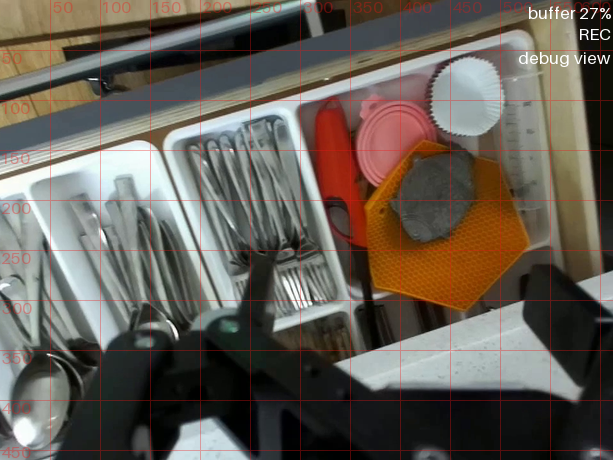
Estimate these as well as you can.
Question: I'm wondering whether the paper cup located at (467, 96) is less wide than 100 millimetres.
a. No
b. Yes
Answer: b.

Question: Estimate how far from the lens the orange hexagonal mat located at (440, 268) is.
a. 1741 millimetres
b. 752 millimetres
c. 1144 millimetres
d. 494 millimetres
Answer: d.

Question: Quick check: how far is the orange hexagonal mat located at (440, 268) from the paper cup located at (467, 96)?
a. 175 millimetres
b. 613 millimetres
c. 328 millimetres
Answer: a.

